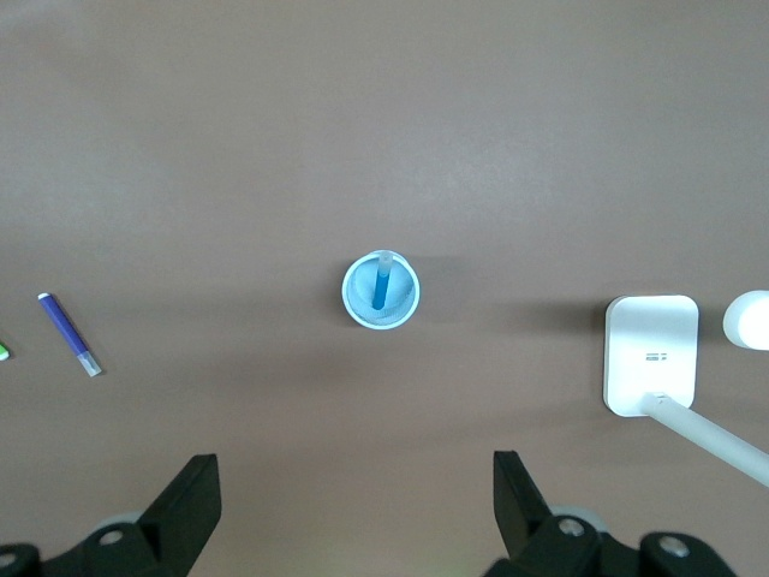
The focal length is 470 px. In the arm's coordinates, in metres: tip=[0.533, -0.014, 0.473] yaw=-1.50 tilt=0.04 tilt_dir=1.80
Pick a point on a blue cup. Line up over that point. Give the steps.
Blue cup: pixel (381, 291)
Spot straight below the gripper: (388, 292)
Error right in the picture ~ -0.010 m
Error up in the picture ~ 0.004 m
Picture right, in the arm's axes = (cos(yaw), sin(yaw)) = (cos(-1.50), sin(-1.50)) = (0.071, -0.997)
Picture up, in the arm's axes = (-sin(yaw), cos(yaw)) = (0.997, 0.071)
Move = error right * picture right + error up * picture up = -0.010 * (0.071, -0.997) + 0.004 * (0.997, 0.071) = (0.003, 0.010) m
Goal = tip + move = (0.533, -0.014) + (0.003, 0.010) = (0.536, -0.004) m
Distance to move = sqrt(0.003**2 + 0.010**2) = 0.010 m
Lined up before the move (within 0.02 m)? 0.010 < 0.02, so yes
